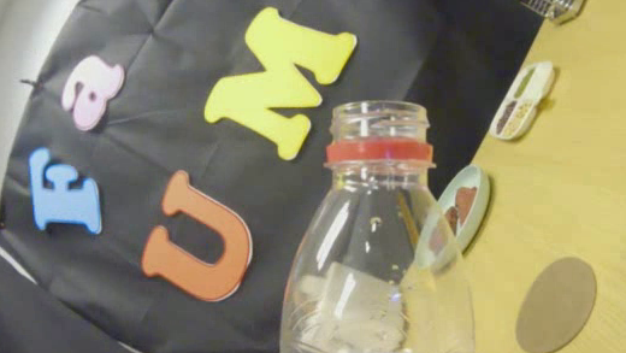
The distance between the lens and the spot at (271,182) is 866 mm.
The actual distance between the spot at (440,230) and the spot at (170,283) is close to 974 mm.
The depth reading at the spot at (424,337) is 88 mm.
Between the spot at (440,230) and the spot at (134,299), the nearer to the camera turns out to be the spot at (440,230).
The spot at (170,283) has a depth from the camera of 936 mm.
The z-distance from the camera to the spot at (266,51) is 866 mm.
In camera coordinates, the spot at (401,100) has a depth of 791 mm.
